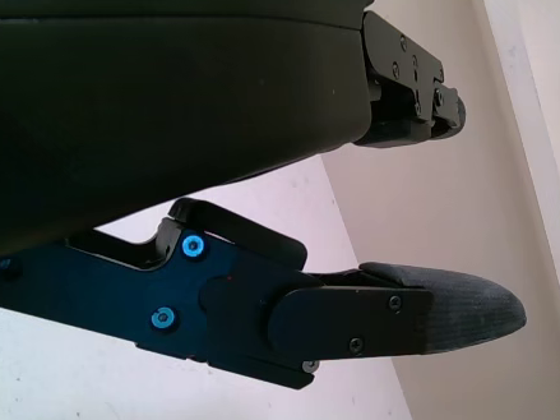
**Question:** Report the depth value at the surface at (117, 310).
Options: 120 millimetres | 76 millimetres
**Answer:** 76 millimetres

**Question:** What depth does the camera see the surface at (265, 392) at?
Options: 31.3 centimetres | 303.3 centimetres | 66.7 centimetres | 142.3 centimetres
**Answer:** 31.3 centimetres

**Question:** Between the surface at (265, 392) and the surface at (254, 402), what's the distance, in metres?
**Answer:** 0.015 metres

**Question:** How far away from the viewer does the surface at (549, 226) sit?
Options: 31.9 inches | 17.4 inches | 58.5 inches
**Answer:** 17.4 inches

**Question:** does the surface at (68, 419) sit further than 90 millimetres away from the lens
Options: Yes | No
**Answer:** Yes

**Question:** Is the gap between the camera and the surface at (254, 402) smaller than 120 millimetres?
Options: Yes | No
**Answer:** No

